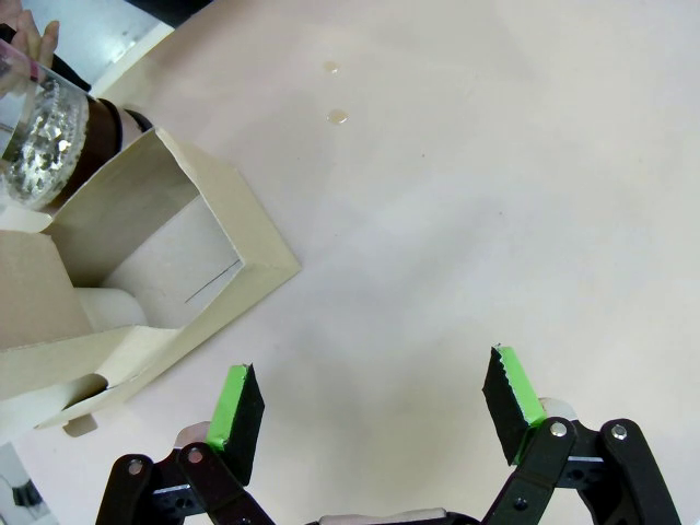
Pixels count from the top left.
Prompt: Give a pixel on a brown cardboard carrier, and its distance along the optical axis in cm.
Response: (143, 275), 27 cm

